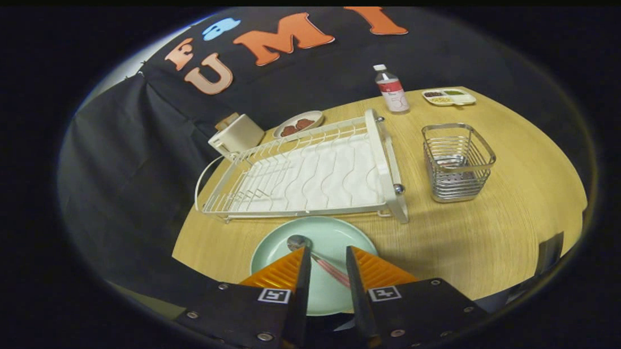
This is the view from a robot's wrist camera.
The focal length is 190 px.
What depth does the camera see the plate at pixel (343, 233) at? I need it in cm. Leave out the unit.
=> 26.1
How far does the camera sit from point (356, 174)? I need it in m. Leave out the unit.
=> 0.356
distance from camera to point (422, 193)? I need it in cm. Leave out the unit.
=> 25.8
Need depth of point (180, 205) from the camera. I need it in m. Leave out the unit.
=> 0.855
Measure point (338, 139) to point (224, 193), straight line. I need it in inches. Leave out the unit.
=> 17.3
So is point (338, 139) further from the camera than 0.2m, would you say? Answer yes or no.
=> yes
